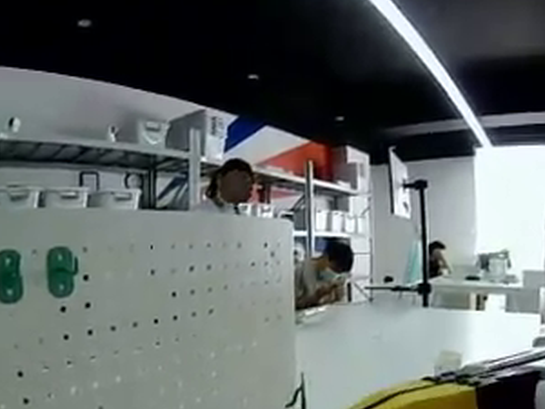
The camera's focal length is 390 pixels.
Give me the depth of the surface at (318, 33). In meters, please. Answer in JSON. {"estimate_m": 2.94}
What's the depth of the surface at (128, 191) in this frame? In meters, please. Answer in JSON. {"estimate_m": 2.46}
How much farther than the surface at (191, 188) is the surface at (465, 191) from the camera? In meters, please. Answer in JSON. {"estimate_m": 2.34}
From the camera, how far is the surface at (164, 135)? In meters, please. Answer in JSON. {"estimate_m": 2.88}
which one is more distant the surface at (391, 280) or the surface at (258, 328)
Answer in JSON. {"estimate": "surface at (391, 280)"}
